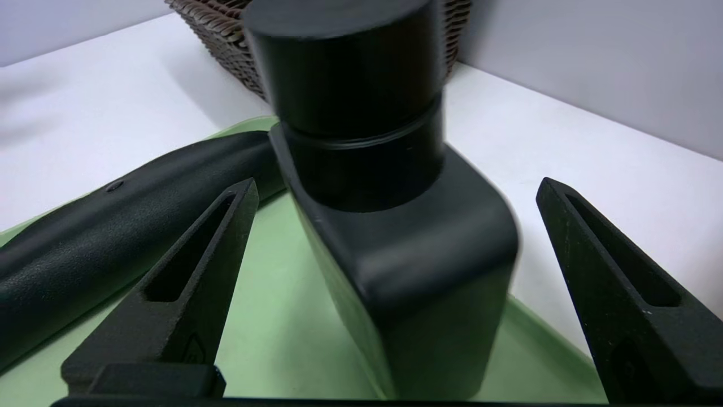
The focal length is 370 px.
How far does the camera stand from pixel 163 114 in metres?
0.348

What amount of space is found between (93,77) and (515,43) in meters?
0.461

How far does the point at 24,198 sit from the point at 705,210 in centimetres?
44.9

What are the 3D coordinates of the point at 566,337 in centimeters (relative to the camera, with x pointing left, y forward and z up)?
(-8.7, 15.7, -5.5)

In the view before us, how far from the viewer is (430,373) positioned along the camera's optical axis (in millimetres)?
103

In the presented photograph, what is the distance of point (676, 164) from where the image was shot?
0.236 m

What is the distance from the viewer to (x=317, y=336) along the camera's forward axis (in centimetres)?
17.1

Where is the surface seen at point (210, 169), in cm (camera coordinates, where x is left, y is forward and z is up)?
(8.5, 20.4, 2.2)

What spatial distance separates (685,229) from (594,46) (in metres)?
0.130

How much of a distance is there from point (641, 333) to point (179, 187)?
0.200 metres

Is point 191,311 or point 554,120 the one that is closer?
point 191,311

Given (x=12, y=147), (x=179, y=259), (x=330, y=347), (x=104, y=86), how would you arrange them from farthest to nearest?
(x=104, y=86), (x=12, y=147), (x=330, y=347), (x=179, y=259)

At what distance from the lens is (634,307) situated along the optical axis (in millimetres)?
78

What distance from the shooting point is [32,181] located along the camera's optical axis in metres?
0.284

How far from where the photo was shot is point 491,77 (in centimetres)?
33.6

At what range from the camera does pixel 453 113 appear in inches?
11.94

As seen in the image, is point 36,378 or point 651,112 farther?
point 651,112

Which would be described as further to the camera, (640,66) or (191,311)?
(640,66)

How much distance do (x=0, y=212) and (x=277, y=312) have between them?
23.3cm

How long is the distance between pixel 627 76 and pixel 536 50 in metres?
0.067

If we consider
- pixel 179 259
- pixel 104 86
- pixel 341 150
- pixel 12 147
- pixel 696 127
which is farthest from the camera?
pixel 104 86

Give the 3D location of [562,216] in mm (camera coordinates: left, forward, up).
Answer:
(-61, 112, -2)

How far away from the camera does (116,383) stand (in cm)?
6.0
